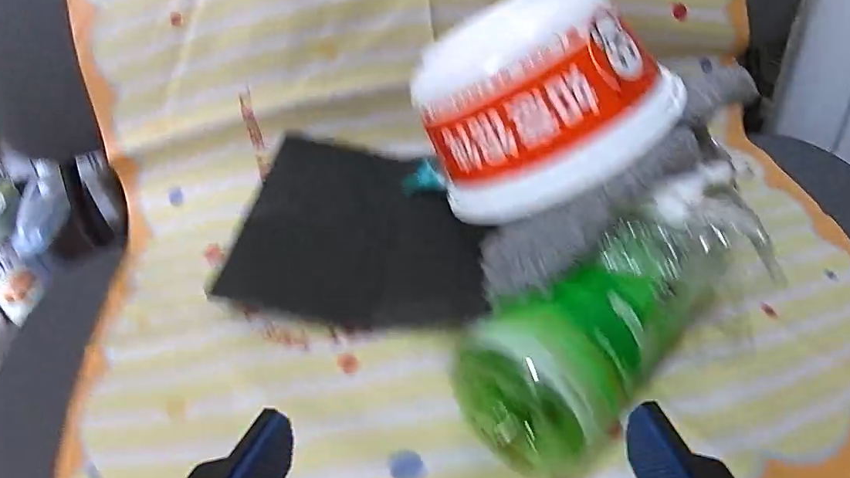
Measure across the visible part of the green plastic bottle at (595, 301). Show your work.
True size ≈ 12.6 cm
Opposite edges: (494, 452), (657, 211)
Size in pixels = √((657 - 494)² + (452 - 211)²) = 291 px
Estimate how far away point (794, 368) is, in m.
0.23
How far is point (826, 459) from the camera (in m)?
0.18
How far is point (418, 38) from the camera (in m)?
0.32
